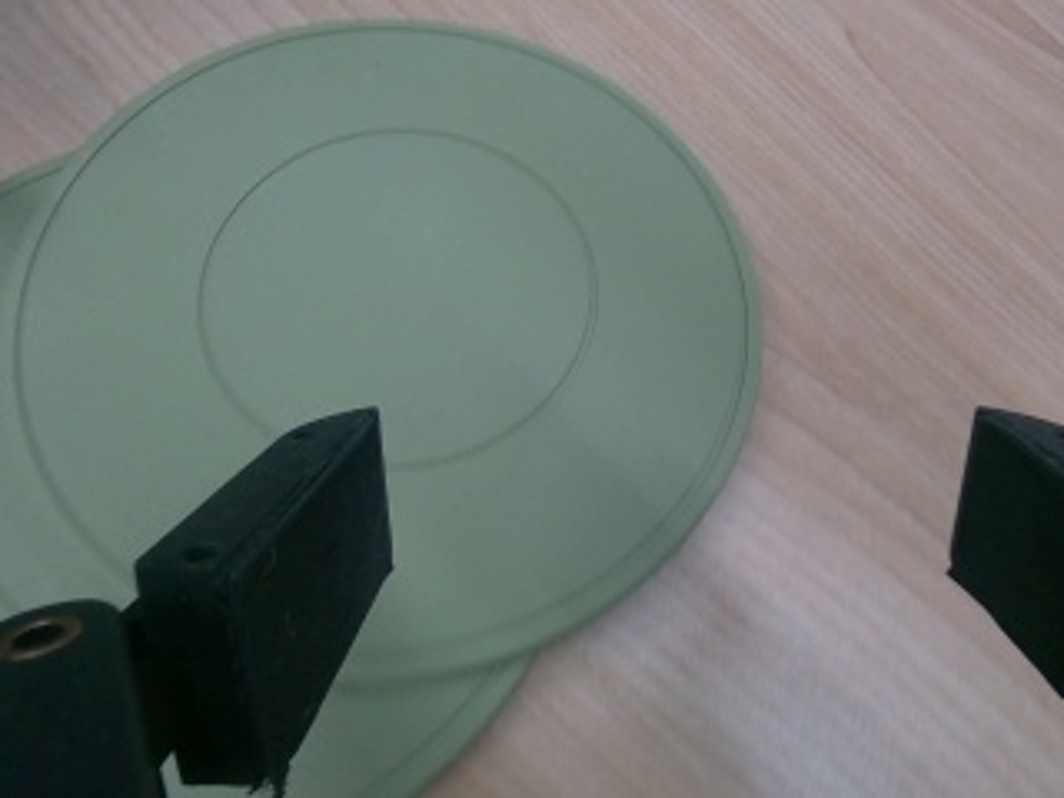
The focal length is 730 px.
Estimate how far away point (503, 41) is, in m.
0.19
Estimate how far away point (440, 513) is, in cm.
14.3
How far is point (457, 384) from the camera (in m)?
0.15
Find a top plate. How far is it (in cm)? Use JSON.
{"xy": [387, 300], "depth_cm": 15.6}
